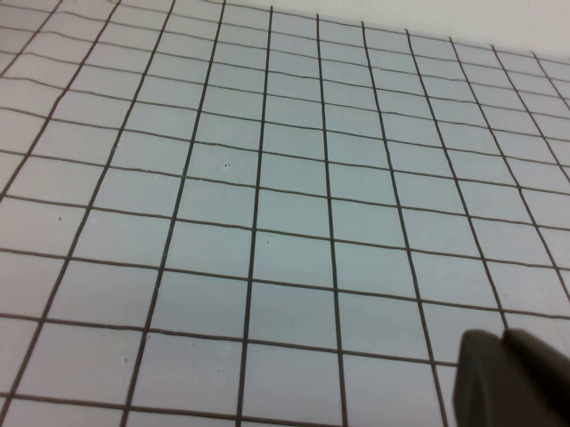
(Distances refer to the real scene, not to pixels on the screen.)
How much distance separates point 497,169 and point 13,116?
1.172ft

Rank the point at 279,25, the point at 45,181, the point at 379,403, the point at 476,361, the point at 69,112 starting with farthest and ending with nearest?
the point at 279,25, the point at 69,112, the point at 45,181, the point at 379,403, the point at 476,361

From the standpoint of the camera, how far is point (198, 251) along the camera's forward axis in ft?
1.012

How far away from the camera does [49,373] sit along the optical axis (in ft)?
0.789

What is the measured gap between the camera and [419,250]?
350 millimetres

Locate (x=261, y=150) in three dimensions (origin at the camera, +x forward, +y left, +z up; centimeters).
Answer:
(39.0, 1.6, 5.4)

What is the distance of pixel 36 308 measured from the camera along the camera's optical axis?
26.0cm

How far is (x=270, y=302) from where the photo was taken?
0.965 ft

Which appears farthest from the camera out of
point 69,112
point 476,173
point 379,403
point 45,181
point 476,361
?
point 476,173

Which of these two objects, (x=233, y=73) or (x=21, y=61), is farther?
(x=233, y=73)

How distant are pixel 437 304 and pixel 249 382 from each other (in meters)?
0.127

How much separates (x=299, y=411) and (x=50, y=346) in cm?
11.8

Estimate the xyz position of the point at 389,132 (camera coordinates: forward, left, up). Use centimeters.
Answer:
(44.3, -8.7, 7.6)

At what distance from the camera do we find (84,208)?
12.30 inches

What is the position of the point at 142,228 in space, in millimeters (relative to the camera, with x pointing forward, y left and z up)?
(311, 81, -2)

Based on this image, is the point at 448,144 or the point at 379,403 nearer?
the point at 379,403

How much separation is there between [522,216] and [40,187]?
327 mm

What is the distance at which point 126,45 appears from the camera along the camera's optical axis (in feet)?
1.480

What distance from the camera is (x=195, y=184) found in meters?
0.349

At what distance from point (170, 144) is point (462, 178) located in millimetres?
221

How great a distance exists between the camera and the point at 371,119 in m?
0.452

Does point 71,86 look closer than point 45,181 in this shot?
No

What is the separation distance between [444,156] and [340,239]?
5.80 inches
